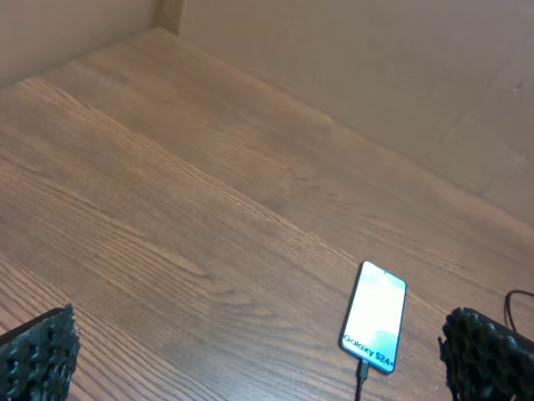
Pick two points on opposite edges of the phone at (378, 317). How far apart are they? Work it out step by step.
Actual size: about 7.9 cm
Edge pixels: (348, 310), (401, 323)
Apparent size = sqrt((401 - 348)^2 + (323 - 310)^2) = 55 px
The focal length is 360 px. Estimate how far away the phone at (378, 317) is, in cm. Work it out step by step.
Distance from the camera = focal length * actual size / apparent size = 360 * 7.9 / 55 = 51.7 cm
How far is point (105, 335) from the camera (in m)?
0.388
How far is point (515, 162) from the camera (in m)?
0.746
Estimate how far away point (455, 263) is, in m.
0.637
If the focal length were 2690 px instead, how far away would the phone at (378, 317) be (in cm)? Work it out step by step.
Distance from the camera = focal length * actual size / apparent size = 2690 * 7.9 / 55 = 386.4 cm
